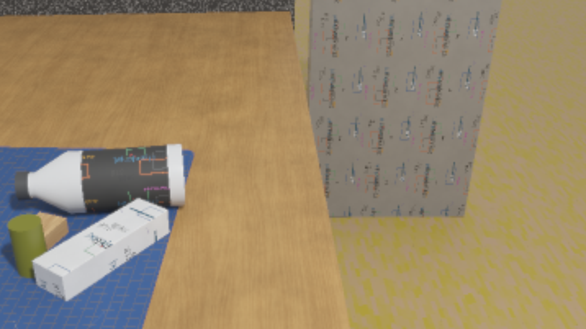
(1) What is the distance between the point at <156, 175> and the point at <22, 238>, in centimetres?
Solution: ~15.1cm.
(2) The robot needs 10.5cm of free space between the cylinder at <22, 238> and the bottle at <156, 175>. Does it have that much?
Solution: No.
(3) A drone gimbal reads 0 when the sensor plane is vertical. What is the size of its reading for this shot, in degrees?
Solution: ~27°.
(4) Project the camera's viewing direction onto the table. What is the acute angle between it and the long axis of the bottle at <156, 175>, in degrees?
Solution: ~78°.
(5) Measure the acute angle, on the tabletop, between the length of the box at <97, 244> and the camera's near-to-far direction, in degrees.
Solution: ~32°.
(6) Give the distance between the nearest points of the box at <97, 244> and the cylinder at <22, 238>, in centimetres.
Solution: ~0.9cm.
